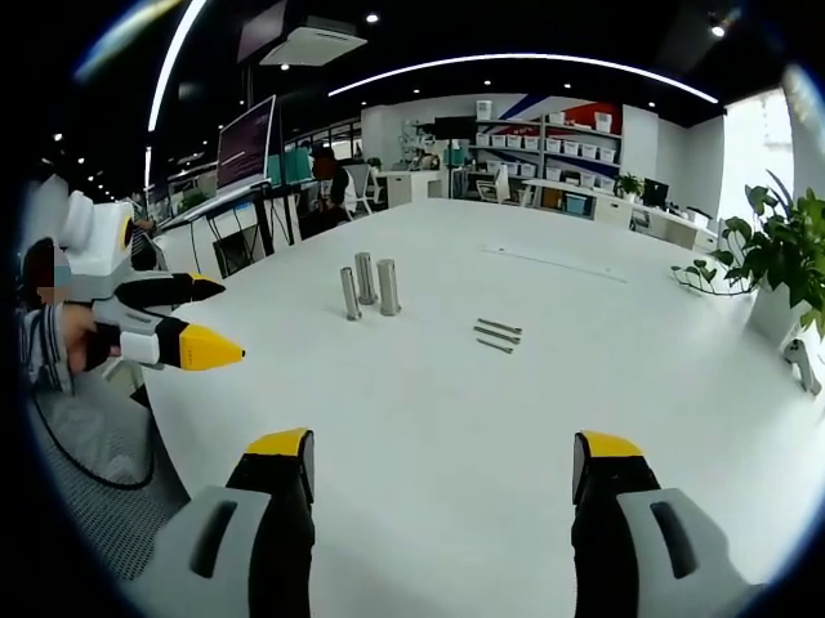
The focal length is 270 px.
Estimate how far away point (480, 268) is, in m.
0.44
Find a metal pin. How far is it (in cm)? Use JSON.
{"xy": [368, 296], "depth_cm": 34.5}
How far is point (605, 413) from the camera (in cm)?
18.5
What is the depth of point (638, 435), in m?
0.16
